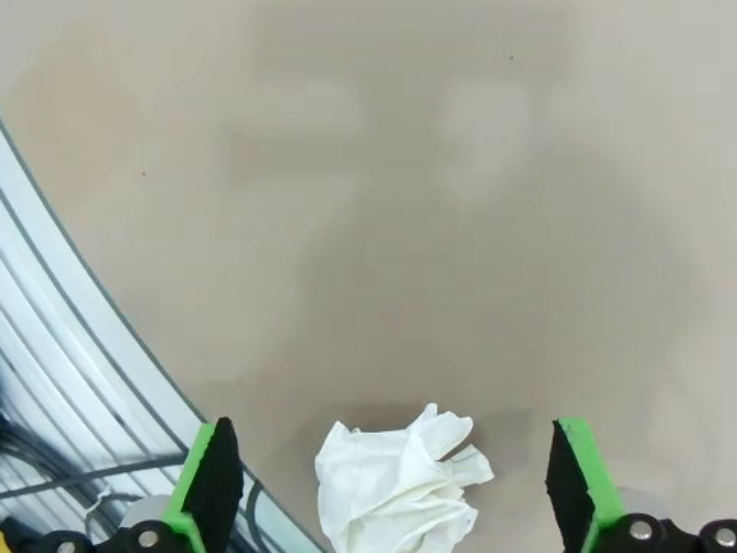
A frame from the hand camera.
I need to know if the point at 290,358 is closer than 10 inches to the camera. yes
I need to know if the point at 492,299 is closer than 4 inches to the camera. no
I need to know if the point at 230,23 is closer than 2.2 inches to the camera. no
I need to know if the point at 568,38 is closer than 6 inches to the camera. yes
